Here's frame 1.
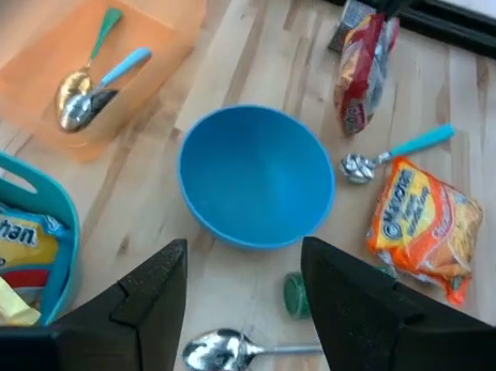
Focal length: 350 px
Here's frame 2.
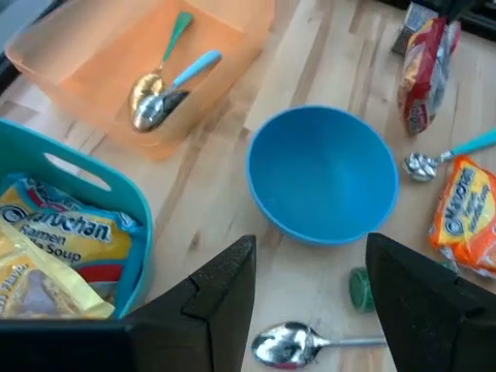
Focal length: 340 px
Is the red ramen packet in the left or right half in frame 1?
Right.

